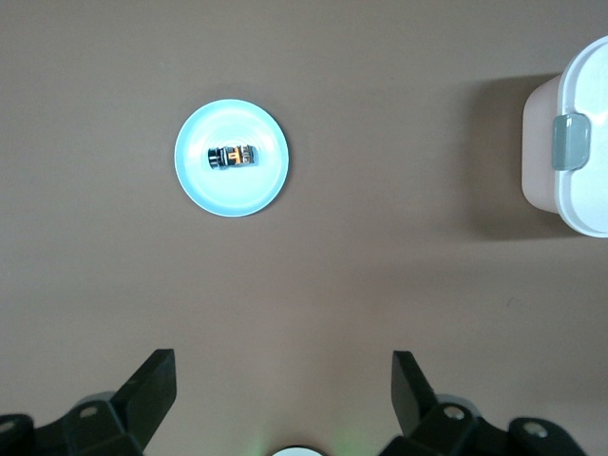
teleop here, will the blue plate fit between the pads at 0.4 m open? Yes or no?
yes
